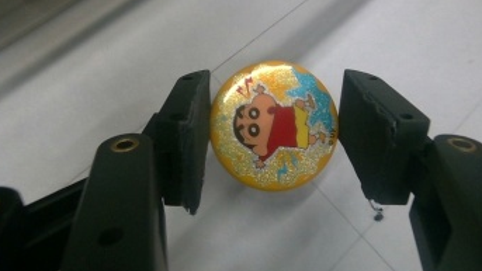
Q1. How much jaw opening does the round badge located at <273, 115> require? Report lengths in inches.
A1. Approximately 1.7 in.

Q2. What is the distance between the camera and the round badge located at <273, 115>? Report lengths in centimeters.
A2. Around 9.9 cm.

